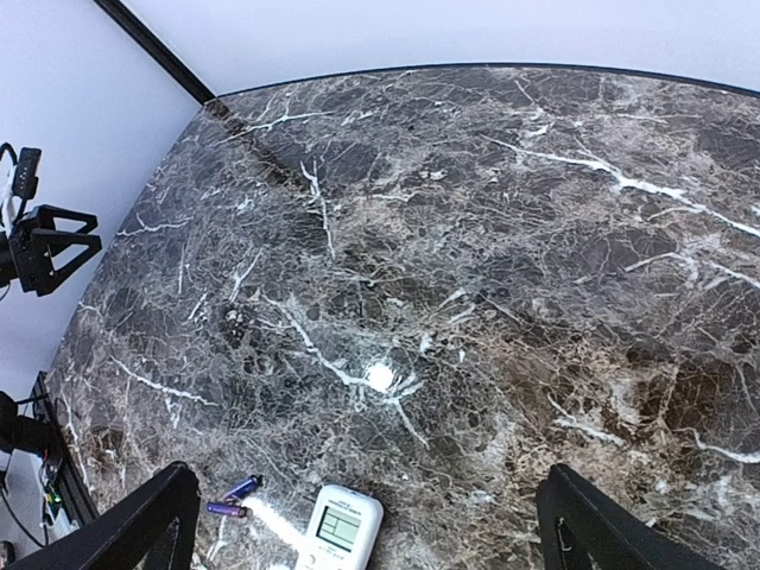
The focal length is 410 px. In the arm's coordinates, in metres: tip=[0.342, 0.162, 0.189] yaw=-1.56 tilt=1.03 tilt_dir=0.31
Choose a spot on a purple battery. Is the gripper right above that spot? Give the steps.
Purple battery: at (249, 486)
Where the gripper would land: (495, 488)
Error right in the picture: about -0.203 m
Error up in the picture: about 0.004 m
Picture right, in the arm's axes = (cos(yaw), sin(yaw)) = (cos(-1.56), sin(-1.56)) = (0.011, -1.000)
Picture up, in the arm's axes = (-sin(yaw), cos(yaw)) = (1.000, 0.011)
Move = error right * picture right + error up * picture up = -0.203 * (0.011, -1.000) + 0.004 * (1.000, 0.011) = (0.002, 0.203) m
Target = tip + move = (0.342, 0.162) + (0.002, 0.203) = (0.344, 0.365) m
Distance to move = sqrt(0.002^2 + 0.203^2) = 0.203 m
Lined up (within 0.02 m)? 0.203 >= 0.02, so no
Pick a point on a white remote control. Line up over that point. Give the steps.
White remote control: at (347, 517)
Where the gripper would land: (495, 488)
Error right in the picture: about -0.099 m
Error up in the picture: about -0.015 m
Picture right, in the arm's axes = (cos(yaw), sin(yaw)) = (cos(-1.56), sin(-1.56)) = (0.011, -1.000)
Picture up, in the arm's axes = (-sin(yaw), cos(yaw)) = (1.000, 0.011)
Move = error right * picture right + error up * picture up = -0.099 * (0.011, -1.000) + (-0.015) * (1.000, 0.011) = (-0.016, 0.099) m
Target = tip + move = (0.342, 0.162) + (-0.016, 0.099) = (0.326, 0.261) m
Distance to move = sqrt((-0.016)^2 + 0.099^2) = 0.100 m
Lined up already (within 0.02 m)? 0.100 >= 0.02, so no
